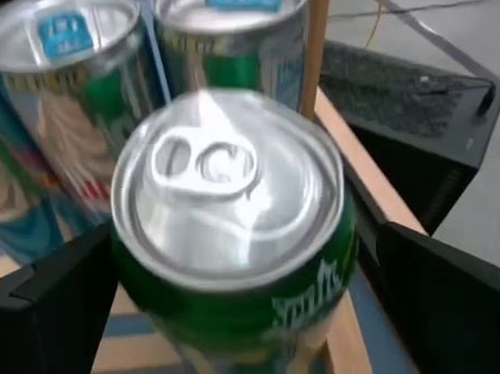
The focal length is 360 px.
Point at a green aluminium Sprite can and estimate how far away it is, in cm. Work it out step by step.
Location: (234, 248)
Edge pixels: (116, 231), (354, 231)
Size in the image = 354 − 116 = 238 px
Physical size ≈ 5.6 cm
Distance from the camera = focal length × physical size ÷ size in the image = 360 × 5.6 ÷ 238 = 8.5 cm
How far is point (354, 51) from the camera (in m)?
0.795
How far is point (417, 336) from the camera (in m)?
0.089
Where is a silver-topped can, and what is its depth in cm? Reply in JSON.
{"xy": [64, 51], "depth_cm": 10.3}
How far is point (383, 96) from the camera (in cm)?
68.7
